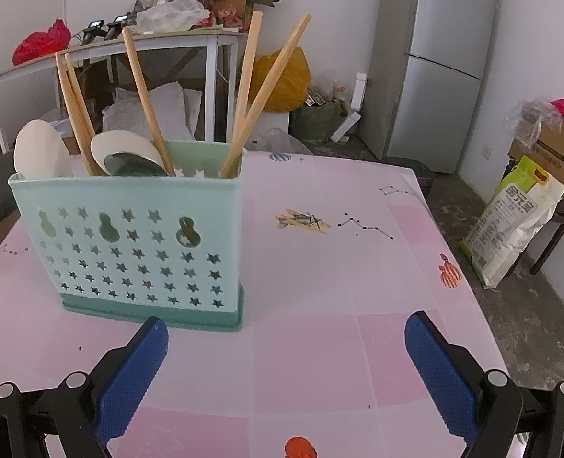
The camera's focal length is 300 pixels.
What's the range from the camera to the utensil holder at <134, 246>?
0.187 metres
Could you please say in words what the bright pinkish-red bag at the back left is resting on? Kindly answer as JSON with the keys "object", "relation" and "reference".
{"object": "pinkish-red bag", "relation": "on", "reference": "white table in the background"}
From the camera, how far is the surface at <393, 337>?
0.250 metres
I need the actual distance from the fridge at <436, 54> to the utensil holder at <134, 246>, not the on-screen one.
1.857 metres
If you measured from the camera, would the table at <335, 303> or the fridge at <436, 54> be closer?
the table
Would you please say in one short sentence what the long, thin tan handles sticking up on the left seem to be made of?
They seem to be made of wood.
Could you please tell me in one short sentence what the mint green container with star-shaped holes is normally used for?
It is normally used for holding kitchen utensils.
